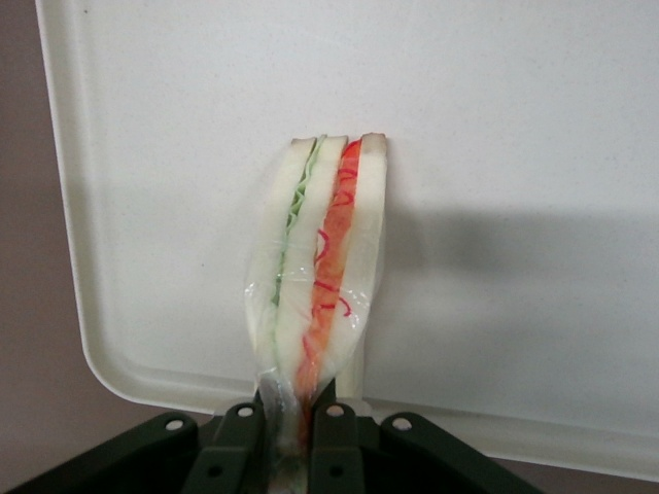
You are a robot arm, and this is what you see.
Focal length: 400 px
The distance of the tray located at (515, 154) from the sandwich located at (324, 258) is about 10.3 cm.
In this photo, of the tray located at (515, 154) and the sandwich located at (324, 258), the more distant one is the tray.
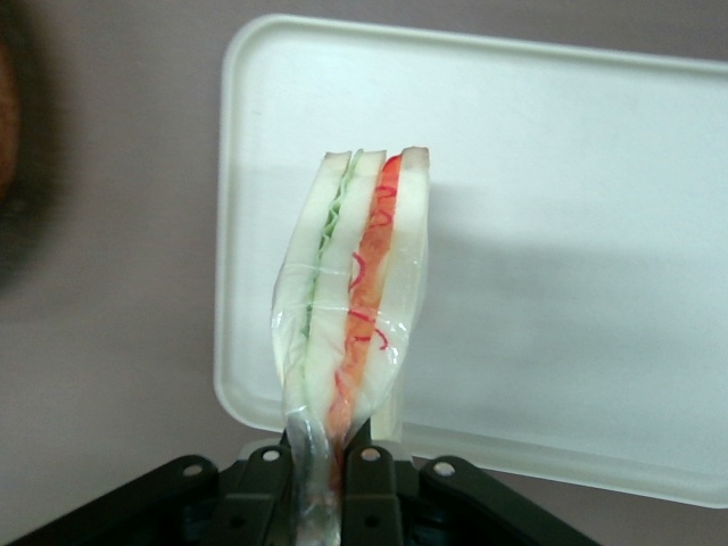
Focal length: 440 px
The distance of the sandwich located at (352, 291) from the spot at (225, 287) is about 17.6 cm.
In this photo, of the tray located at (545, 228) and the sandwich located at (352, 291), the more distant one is the tray.
